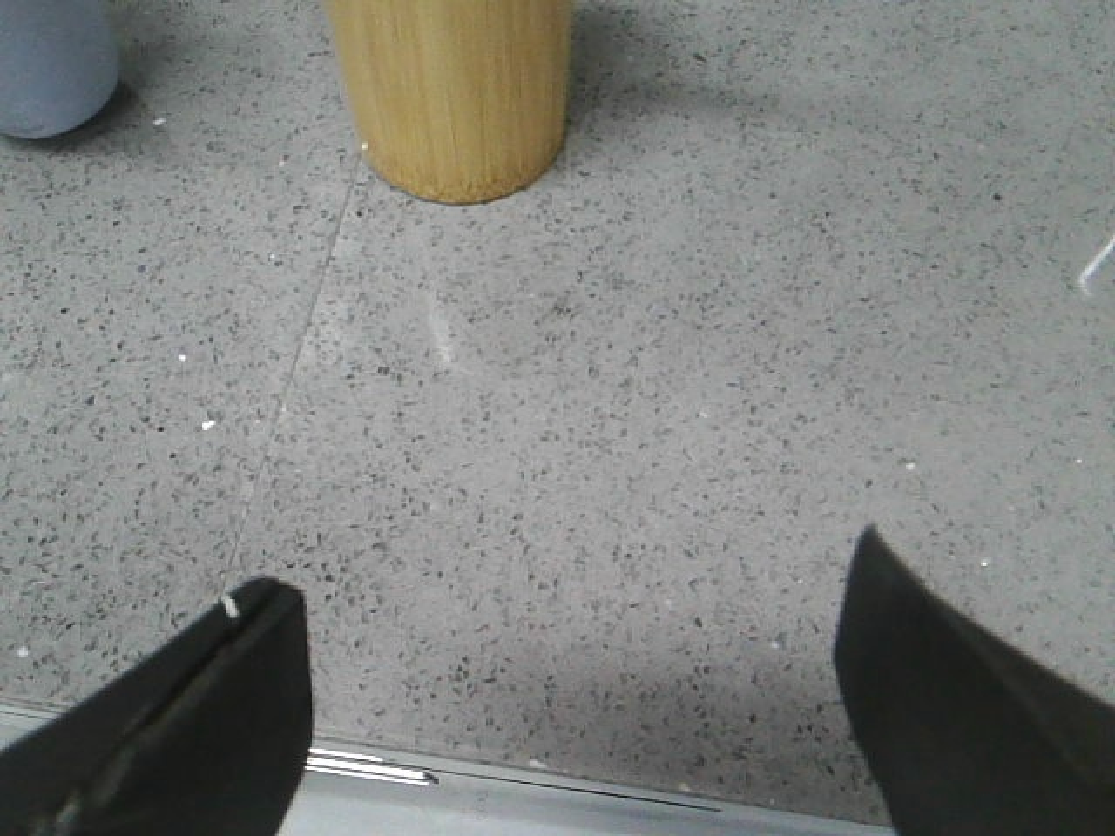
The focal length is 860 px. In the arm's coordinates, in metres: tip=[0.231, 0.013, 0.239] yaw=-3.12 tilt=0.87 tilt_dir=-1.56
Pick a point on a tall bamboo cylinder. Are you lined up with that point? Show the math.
Tall bamboo cylinder: pixel (455, 82)
Going straight down, the gripper lands at: (572, 756)
Error right in the picture ≈ -0.031 m
Error up in the picture ≈ 0.185 m
Picture right, in the arm's axes = (cos(yaw), sin(yaw)) = (cos(-3.12), sin(-3.12)) = (-1.000, -0.022)
Picture up, in the arm's axes = (-sin(yaw), cos(yaw)) = (0.022, -1.000)
Move = error right · picture right + error up · picture up = -0.031 · (-1.000, -0.022) + 0.185 · (0.022, -1.000) = (0.035, -0.184) m
Goal = tip + move = (0.231, 0.013) + (0.035, -0.184) = (0.266, -0.171) m
Distance to move = √(0.035² + (-0.184)²) = 0.187 m
Lined up (within 0.02 m)? 0.187 ≥ 0.02, so no
